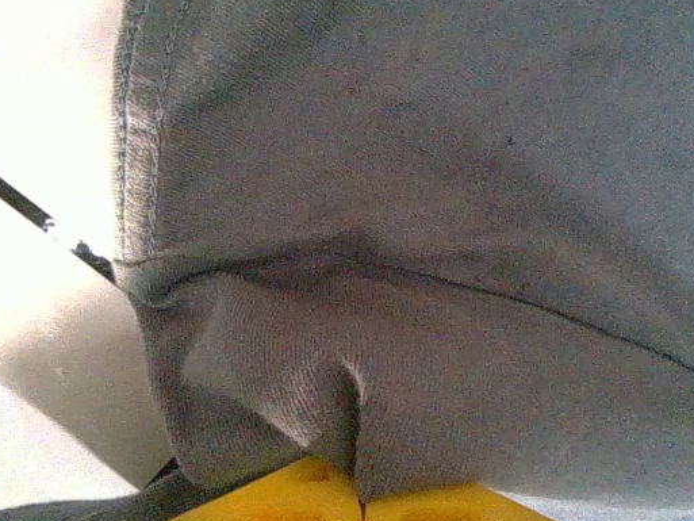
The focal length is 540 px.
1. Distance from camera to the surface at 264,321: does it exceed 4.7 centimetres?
yes
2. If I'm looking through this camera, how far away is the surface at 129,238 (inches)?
4.7
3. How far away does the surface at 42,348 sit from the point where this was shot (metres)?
0.130
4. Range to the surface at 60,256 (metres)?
0.125
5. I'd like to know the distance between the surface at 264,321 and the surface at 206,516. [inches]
1.5
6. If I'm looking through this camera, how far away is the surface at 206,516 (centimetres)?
6.7
